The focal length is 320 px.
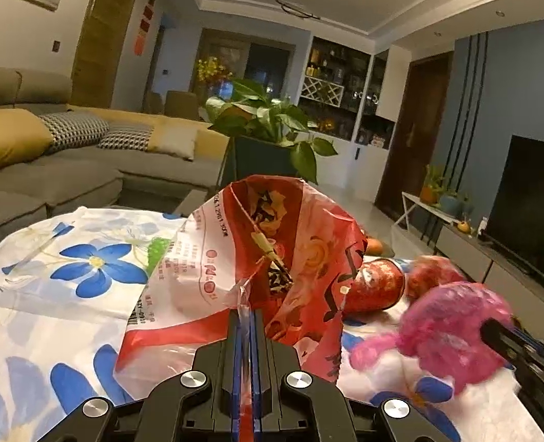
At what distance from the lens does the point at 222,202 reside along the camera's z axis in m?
0.175

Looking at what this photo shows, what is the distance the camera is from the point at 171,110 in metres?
2.737

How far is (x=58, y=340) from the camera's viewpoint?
16.8 cm

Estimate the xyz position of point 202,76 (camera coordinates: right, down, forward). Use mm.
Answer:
(-808, -1777, 3477)

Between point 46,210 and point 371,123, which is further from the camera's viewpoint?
point 371,123

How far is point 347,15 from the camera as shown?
3.782 m

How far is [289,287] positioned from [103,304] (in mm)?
162

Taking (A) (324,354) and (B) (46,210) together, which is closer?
(A) (324,354)

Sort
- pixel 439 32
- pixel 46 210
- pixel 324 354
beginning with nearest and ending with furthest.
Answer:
pixel 324 354 → pixel 46 210 → pixel 439 32

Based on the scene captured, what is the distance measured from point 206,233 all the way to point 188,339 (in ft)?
0.203

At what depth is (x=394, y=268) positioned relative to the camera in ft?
1.124

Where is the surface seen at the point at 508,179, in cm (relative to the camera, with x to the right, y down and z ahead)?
(181.4, -35.1, 186.9)

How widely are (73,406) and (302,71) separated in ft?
17.253

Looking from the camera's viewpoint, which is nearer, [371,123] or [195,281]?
[195,281]

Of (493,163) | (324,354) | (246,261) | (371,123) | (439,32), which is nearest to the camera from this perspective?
(324,354)

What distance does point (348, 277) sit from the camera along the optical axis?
141 mm

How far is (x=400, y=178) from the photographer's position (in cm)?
403.4

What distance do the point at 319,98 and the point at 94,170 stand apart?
4268mm

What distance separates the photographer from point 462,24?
95.41 inches

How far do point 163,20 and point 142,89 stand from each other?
116.7 cm

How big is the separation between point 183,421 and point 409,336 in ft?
0.678

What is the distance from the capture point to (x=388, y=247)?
951mm

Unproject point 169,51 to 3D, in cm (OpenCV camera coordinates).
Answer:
(-162.6, -283.2, 442.5)
